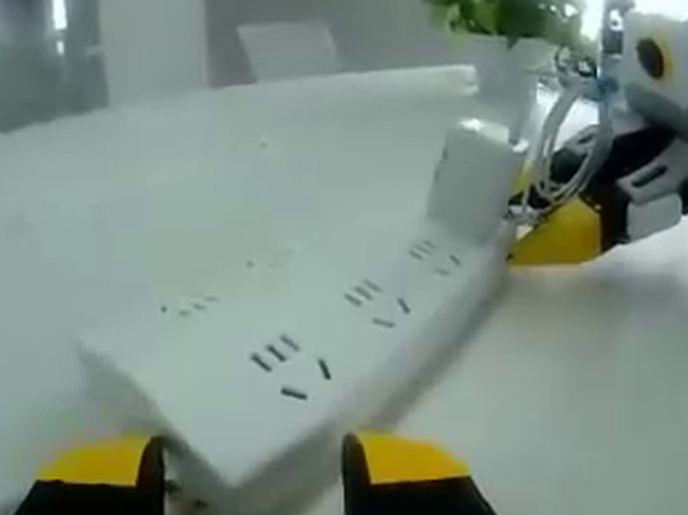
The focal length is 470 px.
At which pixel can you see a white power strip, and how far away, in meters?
(291,371), 0.128 meters

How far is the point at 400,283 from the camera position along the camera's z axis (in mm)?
173

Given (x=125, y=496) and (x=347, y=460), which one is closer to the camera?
(x=125, y=496)

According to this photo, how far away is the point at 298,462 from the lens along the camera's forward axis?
0.380ft

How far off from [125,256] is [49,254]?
0.045m

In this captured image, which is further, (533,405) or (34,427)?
(533,405)

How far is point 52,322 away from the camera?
173mm

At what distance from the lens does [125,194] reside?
11.85 inches

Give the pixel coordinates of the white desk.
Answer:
(671,440)

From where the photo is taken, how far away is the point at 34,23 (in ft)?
10.817

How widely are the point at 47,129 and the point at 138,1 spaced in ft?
7.243

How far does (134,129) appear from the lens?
1.505ft

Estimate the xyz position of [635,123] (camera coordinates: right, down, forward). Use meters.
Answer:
(0.179, -0.072, 0.234)

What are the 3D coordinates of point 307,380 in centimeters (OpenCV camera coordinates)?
(-0.9, 3.4, 12.7)

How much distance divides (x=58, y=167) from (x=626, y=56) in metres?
0.432

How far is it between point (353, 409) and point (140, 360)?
0.061 metres

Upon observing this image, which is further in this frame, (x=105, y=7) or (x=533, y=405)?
(x=105, y=7)

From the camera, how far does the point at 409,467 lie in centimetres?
9.4

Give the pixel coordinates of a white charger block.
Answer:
(471, 176)

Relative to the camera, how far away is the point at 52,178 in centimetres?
31.6
